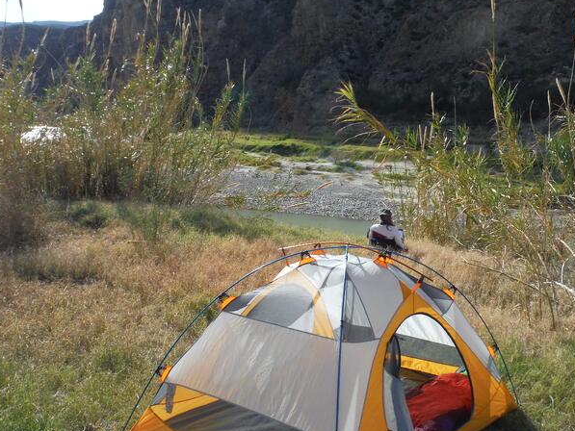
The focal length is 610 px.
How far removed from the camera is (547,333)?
5.36 m

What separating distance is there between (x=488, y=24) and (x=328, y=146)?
12159 mm

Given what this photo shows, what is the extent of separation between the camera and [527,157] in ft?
20.8

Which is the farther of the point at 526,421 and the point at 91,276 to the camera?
the point at 91,276

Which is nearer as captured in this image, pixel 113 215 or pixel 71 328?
pixel 71 328

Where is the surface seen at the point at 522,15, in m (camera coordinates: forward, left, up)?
(31.60, -12.20, 10.37)

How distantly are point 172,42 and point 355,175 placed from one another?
11.8 metres

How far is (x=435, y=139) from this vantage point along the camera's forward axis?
8.43 metres

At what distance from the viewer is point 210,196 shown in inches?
423

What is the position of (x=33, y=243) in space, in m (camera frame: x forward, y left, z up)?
(7.31, 2.98, -0.33)

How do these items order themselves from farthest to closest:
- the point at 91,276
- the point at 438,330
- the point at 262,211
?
the point at 262,211 → the point at 91,276 → the point at 438,330

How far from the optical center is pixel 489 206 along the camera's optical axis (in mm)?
6647

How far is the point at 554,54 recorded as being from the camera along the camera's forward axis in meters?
30.1

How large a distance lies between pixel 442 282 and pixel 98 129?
628 cm

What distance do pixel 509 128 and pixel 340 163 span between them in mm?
18133

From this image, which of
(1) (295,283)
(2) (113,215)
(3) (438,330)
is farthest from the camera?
(2) (113,215)

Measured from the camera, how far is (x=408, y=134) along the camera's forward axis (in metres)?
7.08

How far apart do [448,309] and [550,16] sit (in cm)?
3137

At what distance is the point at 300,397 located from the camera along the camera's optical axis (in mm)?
3340

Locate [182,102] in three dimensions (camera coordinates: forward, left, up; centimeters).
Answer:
(1016, 172, 185)

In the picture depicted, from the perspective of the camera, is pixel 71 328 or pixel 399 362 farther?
pixel 71 328

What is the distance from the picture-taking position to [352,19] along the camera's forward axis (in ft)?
125

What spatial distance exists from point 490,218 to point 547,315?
137 centimetres
